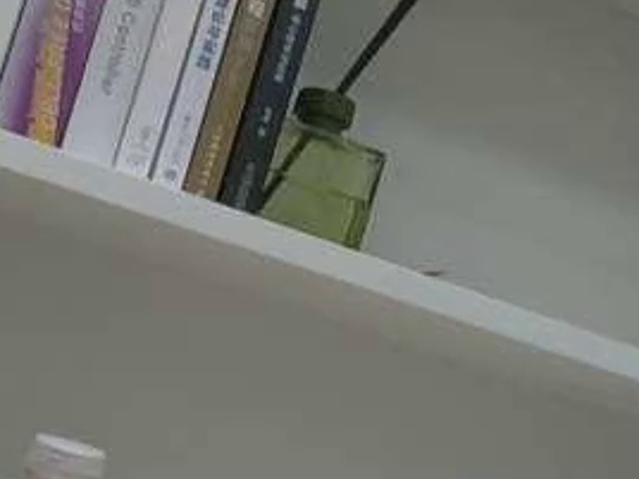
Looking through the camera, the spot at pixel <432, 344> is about 70 centimetres away.
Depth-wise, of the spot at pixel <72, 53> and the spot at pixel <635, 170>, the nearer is the spot at pixel <72, 53>.
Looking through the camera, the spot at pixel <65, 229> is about 66 centimetres away.
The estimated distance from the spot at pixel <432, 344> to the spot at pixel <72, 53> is 34 centimetres.
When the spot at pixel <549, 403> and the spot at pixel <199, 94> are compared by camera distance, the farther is the spot at pixel <549, 403>.
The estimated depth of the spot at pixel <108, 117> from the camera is 52 centimetres.
